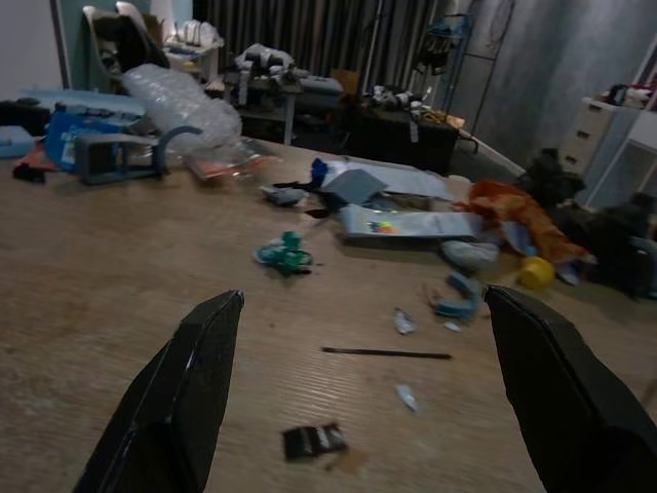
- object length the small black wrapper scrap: 35 millimetres
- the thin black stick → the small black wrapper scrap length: 91 millimetres
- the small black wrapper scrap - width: 17 millimetres
